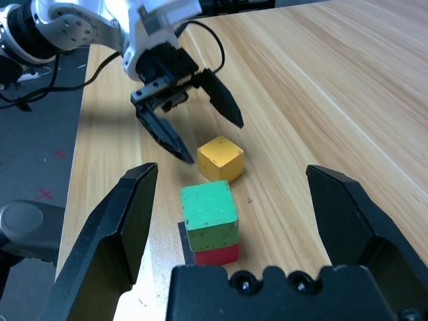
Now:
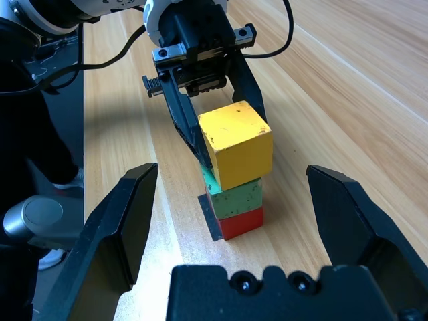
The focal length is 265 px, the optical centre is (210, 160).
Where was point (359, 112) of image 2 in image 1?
[342, 157]
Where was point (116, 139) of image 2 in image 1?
[106, 155]
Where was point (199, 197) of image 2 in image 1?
[179, 224]
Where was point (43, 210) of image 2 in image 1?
[22, 216]
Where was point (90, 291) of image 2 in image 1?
on the gripper
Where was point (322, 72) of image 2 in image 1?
[312, 113]
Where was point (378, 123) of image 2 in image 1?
[359, 170]
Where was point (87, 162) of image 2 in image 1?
[74, 176]
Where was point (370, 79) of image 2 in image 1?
[356, 125]
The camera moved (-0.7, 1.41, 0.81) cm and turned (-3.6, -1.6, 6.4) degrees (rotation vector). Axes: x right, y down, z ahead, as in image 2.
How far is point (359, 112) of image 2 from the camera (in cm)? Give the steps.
In image 1: (342, 157)
Lens distortion: small
Corrected for the turn = (342, 157) rotated by (3.6, 1.6, -6.4) degrees = (350, 125)
Disparity in y = 125 - 112 = 13 px
Pixels from centre = 125 - 160 = -35 px
Depth = (focal length * move down - pixels from centre * move ahead) / disparity = (265 * 1.41 - (-35) * 0.81) / 13 = (373.65 - (-28.35)) / 13 = 402 / 13 = 30.9 cm
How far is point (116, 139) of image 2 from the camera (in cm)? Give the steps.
In image 1: (106, 155)
Lens distortion: small
Corrected for the turn = (106, 155) rotated by (3.6, 1.6, -6.4) degrees = (113, 150)
Disparity in y = 150 - 139 = 11 px
Pixels from centre = 150 - 160 = -10 px
Depth = (focal length * move down - pixels from centre * move ahead) / disparity = (265 * 1.41 - (-10) * 0.81) / 11 = (373.65 - (-8.1)) / 11 = 381.75 / 11 = 34.7 cm
